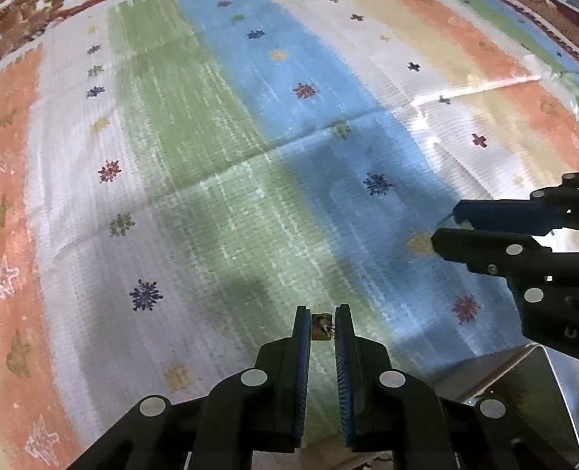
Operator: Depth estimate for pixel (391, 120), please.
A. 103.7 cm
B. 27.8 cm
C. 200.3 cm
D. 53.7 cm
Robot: B.
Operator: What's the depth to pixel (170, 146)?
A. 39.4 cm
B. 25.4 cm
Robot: B.
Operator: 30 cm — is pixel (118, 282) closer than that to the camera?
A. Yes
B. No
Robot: A.
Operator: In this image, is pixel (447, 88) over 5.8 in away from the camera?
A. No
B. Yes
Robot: B.
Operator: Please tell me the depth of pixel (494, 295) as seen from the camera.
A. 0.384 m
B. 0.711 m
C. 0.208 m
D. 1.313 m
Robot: C.
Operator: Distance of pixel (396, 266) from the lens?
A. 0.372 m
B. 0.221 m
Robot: B.
